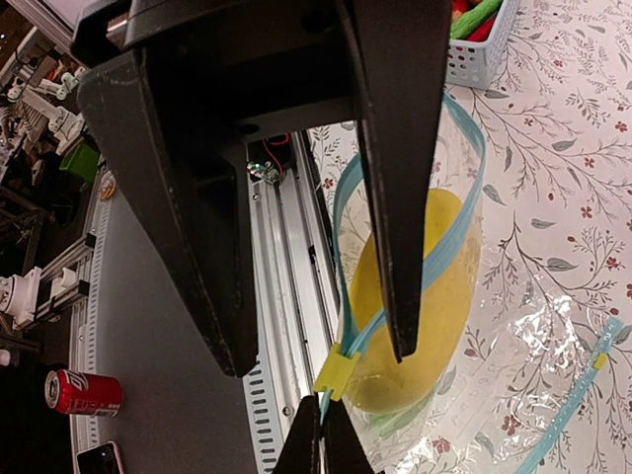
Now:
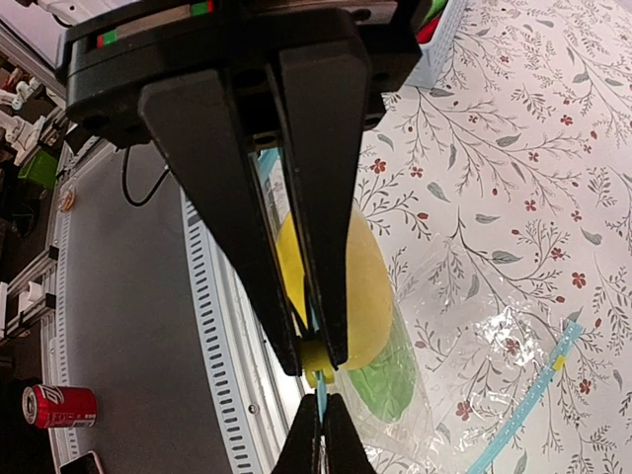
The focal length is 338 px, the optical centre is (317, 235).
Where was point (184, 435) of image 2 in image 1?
[210, 434]
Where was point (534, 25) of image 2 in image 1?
[586, 30]
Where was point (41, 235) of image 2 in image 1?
[79, 225]
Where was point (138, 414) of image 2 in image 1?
[164, 408]
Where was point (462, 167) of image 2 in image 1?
[518, 170]
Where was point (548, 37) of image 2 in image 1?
[600, 42]
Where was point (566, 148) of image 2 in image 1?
[621, 155]
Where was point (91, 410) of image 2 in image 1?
[115, 400]
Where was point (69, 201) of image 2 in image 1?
[110, 191]
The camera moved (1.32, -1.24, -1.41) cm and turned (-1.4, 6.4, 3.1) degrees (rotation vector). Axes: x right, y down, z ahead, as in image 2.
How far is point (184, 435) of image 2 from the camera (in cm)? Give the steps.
Same point in image 1: (210, 434)
Lens distortion: too large to triangulate
Depth by eye ≈ 34.2 cm
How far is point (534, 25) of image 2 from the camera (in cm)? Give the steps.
Same point in image 1: (586, 30)
Lens distortion: too large to triangulate
Depth by eye ≈ 37.9 cm
